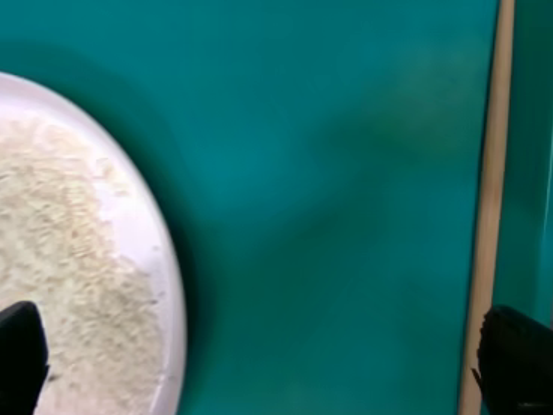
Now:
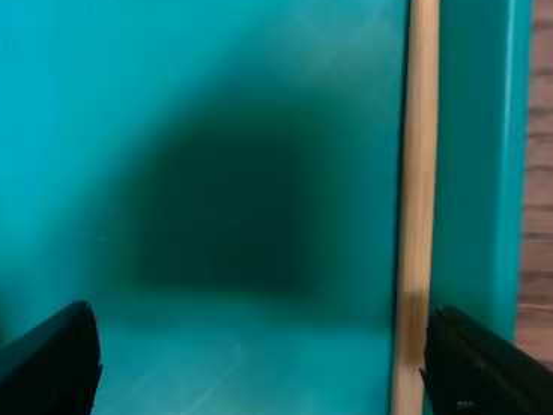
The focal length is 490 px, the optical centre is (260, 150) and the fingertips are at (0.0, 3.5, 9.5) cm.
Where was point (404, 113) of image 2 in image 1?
[483, 150]
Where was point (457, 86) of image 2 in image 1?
[520, 130]
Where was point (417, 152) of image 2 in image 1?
[490, 175]
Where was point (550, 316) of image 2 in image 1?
out of view
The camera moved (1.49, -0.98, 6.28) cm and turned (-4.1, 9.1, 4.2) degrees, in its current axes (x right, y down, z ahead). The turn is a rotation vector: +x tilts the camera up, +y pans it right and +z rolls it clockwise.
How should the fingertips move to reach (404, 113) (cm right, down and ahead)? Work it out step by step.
In image 1: (483, 150)
Lens distortion: small
With the camera's turn undone = (483, 150) rotated by (4.1, -9.1, -4.2) degrees = (394, 103)
Parallax in x = 394 − 404 = -10 px
Pixels from centre = 394 − 260 = 134 px
Depth = (focal length × move right − pixels from centre × move ahead) / parallax = (490 × 1.49 − 134 × 6.28) / (-10) = (730.1 − 841.52) / (-10) = -111.42 / (-10) = 11.1 cm
Right of the camera = (x − centre x) × depth / focal length = (404 − 260) × 11.1 / 490 = 3.3 cm
Down from the camera = (y − centre y) × depth / focal length = (113 − 150) × 11.1 / 490 = -0.8 cm
Offset = (right, down, depth) − fingertips = (3.3, -0.8, 11.1) − (0.0, 3.5, 9.5) = (3.3, -4.3, 1.6) cm
Between the fingers? no
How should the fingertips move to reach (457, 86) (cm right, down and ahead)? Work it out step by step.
In image 1: (520, 130)
Lens distortion: small
With the camera's turn undone = (520, 130) rotated by (4.1, -9.1, -4.2) degrees = (425, 82)
Parallax in x = 425 − 457 = -32 px
Pixels from centre = 425 − 260 = 165 px
Depth = (focal length × move right − pixels from centre × move ahead) / parallax = (490 × 1.49 − 165 × 6.28) / (-32) = (730.1 − 1036.2) / (-32) = -306.1 / (-32) = 9.6 cm
Right of the camera = (x − centre x) × depth / focal length = (457 − 260) × 9.6 / 490 = 3.9 cm
Down from the camera = (y − centre y) × depth / focal length = (86 − 150) × 9.6 / 490 = -1.3 cm
Offset = (right, down, depth) − fingertips = (3.9, -1.3, 9.6) − (0.0, 3.5, 9.5) = (3.9, -4.8, 0.1) cm
Between the fingers? no
